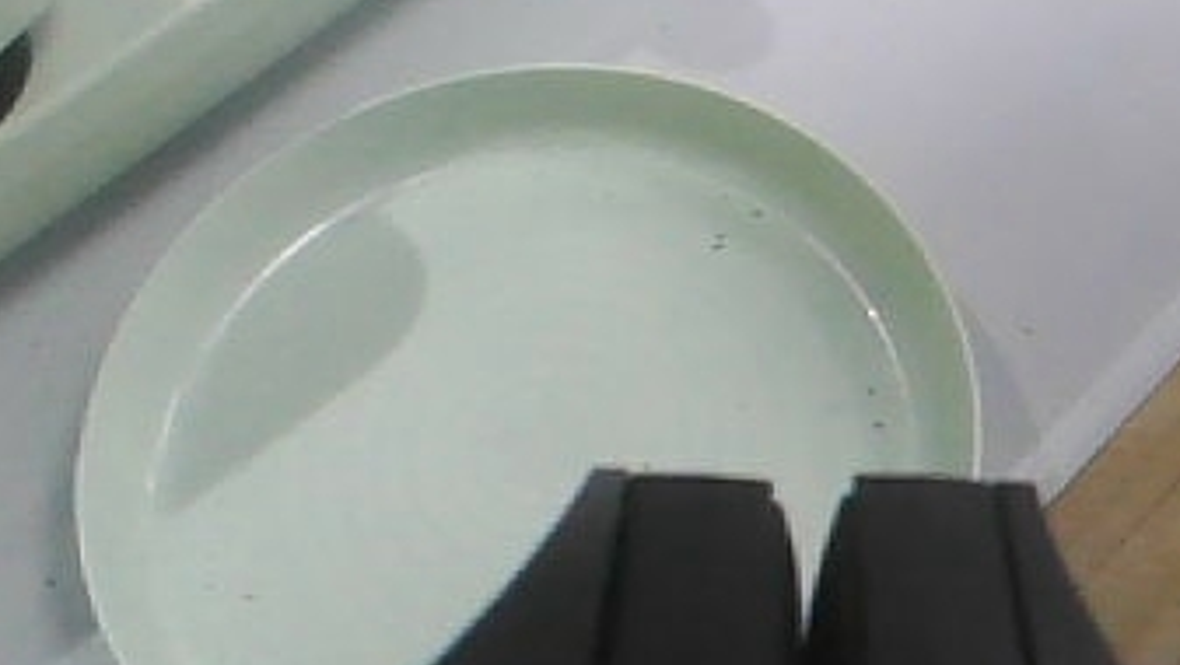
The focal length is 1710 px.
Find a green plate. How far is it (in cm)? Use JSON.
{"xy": [505, 285], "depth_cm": 39.6}
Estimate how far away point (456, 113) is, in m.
0.408
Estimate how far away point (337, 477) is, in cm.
36.7
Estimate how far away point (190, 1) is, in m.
0.371
